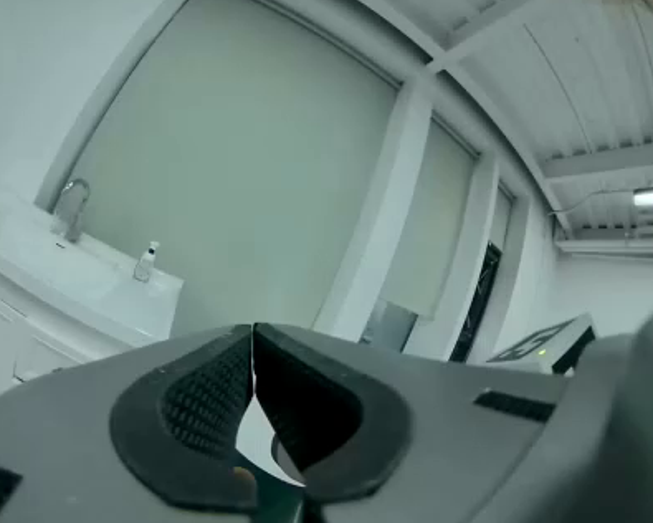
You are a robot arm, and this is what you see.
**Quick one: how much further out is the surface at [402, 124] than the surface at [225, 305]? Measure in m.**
0.30 m

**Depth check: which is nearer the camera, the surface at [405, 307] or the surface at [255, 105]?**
The surface at [255, 105]

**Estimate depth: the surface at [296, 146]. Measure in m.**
1.32 m

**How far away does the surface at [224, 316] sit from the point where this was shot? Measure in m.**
1.24 m

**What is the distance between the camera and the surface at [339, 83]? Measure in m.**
1.42 m

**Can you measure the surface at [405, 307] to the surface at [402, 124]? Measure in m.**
1.26 m

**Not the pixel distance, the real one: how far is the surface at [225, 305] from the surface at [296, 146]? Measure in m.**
0.97 m

